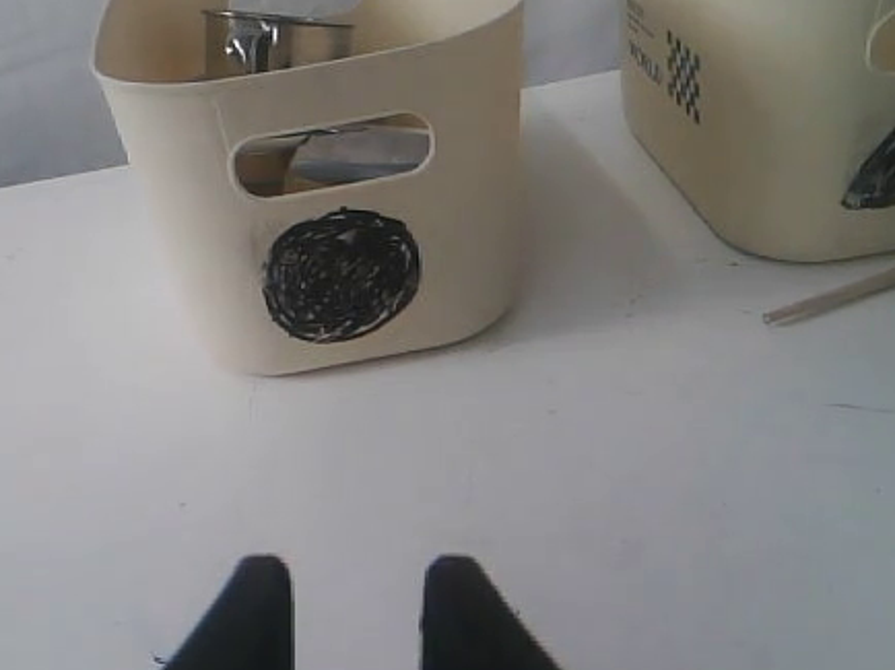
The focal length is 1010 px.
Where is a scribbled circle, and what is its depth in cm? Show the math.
Location: (343, 269)
Edges: (266, 302), (418, 249)
Apparent size = sqrt((418 - 266)^2 + (302 - 249)^2) = 161 px
True size: about 6.9 cm
Depth = focal length * true size / apparent size = 1010 * 6.9 / 161 = 43.3 cm
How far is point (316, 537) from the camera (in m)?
0.384
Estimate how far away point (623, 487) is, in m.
0.383
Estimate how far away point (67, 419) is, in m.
0.472
